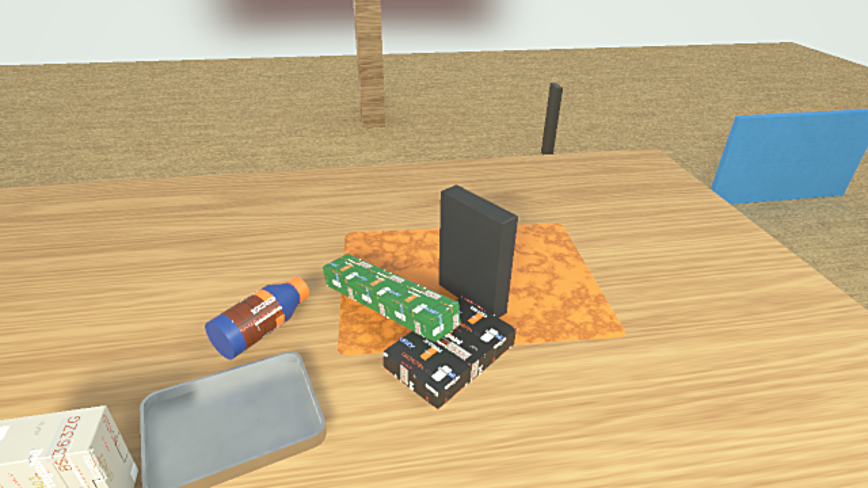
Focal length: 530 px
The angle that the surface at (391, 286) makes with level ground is 9 degrees.
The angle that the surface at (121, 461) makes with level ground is 90 degrees.
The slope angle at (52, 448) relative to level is 0 degrees.
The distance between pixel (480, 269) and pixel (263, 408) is 27 cm.
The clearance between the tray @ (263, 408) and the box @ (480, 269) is 20 cm.
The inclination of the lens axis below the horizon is 34 degrees.
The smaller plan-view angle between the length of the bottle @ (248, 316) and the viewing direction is 35 degrees.
